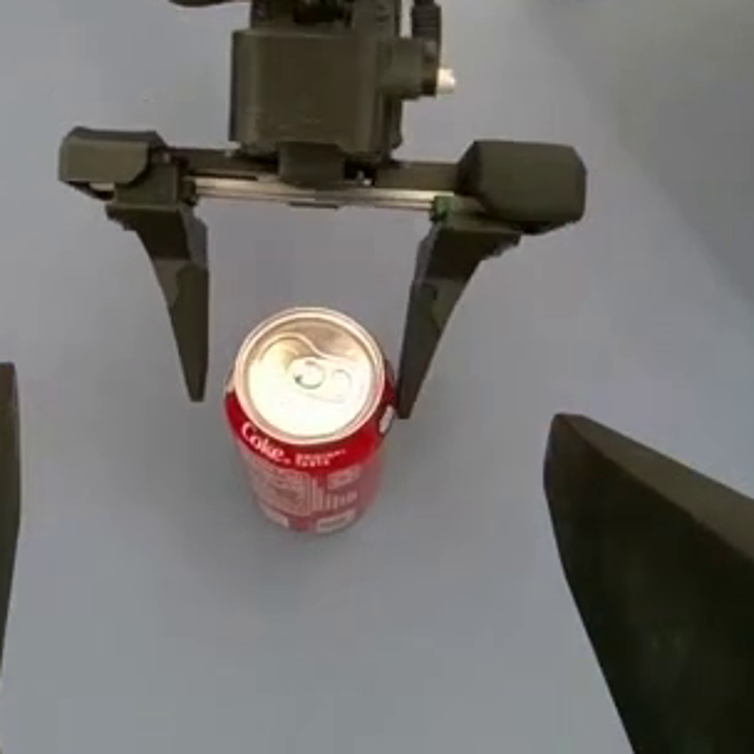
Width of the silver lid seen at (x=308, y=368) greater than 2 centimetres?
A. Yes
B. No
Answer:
A.
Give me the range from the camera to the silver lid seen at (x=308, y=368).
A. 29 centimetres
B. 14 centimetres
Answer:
A.
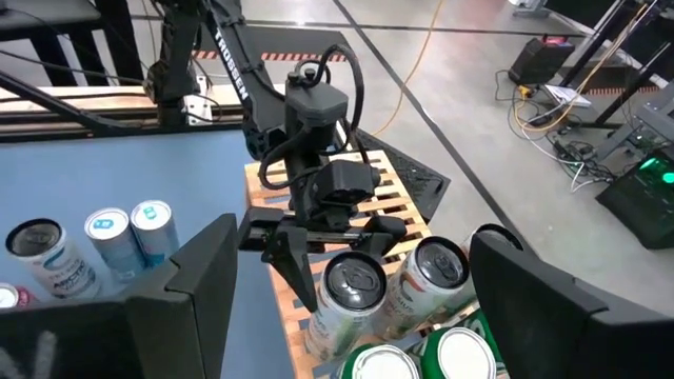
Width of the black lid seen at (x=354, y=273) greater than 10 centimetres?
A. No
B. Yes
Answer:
A.
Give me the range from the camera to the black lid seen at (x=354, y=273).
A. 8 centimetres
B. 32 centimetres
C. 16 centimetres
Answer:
B.
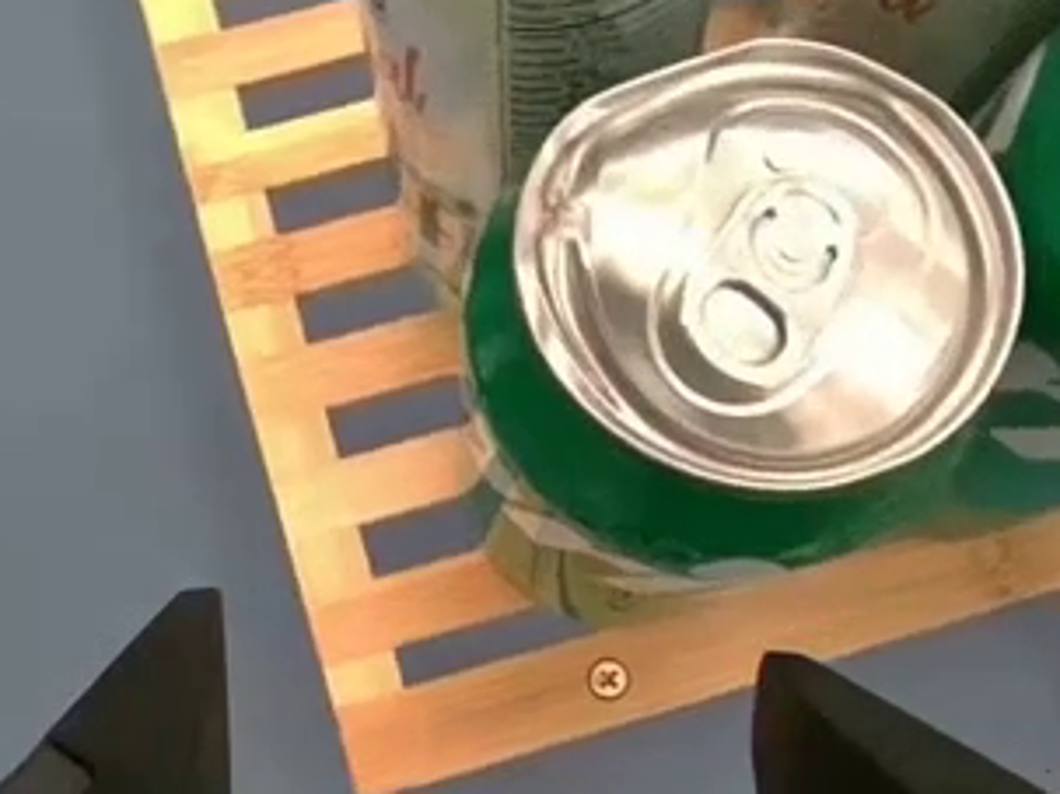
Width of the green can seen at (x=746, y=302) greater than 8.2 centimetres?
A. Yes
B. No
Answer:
B.
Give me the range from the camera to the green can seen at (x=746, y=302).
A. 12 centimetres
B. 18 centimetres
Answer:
A.
